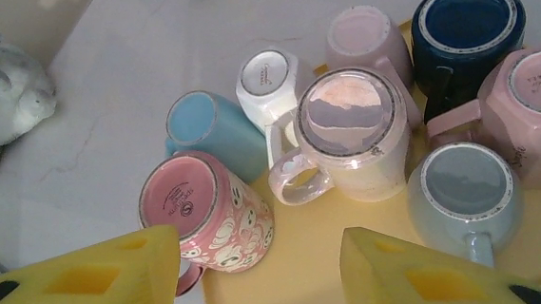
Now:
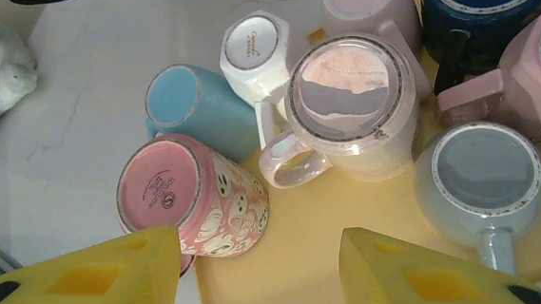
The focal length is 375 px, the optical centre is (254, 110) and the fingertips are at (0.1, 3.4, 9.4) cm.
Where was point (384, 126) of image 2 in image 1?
[380, 144]
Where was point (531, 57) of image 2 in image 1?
[501, 88]
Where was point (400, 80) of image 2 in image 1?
[393, 105]
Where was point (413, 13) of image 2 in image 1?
[404, 53]
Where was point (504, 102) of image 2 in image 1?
[482, 128]
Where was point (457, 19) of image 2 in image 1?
[442, 57]
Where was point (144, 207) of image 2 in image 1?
[164, 215]
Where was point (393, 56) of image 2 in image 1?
[387, 86]
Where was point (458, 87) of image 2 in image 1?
[444, 115]
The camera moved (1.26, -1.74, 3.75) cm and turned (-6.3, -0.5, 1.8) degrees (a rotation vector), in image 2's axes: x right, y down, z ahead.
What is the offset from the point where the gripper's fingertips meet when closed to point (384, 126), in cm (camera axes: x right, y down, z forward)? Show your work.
Match in image 1: (380, 144)
Lens distortion: small
Without the rotation = (380, 144) rotated by (6.3, 0.5, -1.8) degrees = (384, 99)
Parallax in y = 99 - 126 = -27 px
Pixels from centre = 99 - 110 = -11 px
Depth = (focal length * move down - pixels from centre * move ahead) / parallax = (375 * (-1.74) - (-11) * 3.75) / (-27) = (-652.5 - (-41.25)) / (-27) = -611.25 / (-27) = 22.6 cm
Right of the camera = (x - centre x) * depth / focal length = (384 - 254) * 22.6 / 375 = 7.8 cm
Down from the camera = (y - centre y) * depth / focal length = (126 - 110) * 22.6 / 375 = 1.0 cm
From the fingertips = (right, down, depth) - fingertips = (7.8, 1.0, 22.6) - (0.1, 3.4, 9.4) = (7.7, -2.4, 13.2) cm
Would the fingertips close on that exact spot? no
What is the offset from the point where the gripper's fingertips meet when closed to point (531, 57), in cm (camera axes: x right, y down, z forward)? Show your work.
Match in image 1: (501, 88)
Lens distortion: small
Without the rotation = (501, 88) rotated by (6.3, 0.5, -1.8) degrees = (508, 38)
Parallax in x = 508 - 531 = -23 px
Pixels from centre = 508 - 254 = 254 px
Depth = (focal length * move right - pixels from centre * move ahead) / parallax = (375 * 1.26 - 254 * 3.75) / (-23) = (472.5 - 952.5) / (-23) = -480 / (-23) = 20.9 cm
Right of the camera ~ 15.6 cm
Down from the camera ~ -3.0 cm
From the fingertips = (right, down, depth) - fingertips = (15.6, -3.0, 20.9) - (0.1, 3.4, 9.4) = (15.5, -6.4, 11.5) cm
Would the fingertips close on that exact spot? no
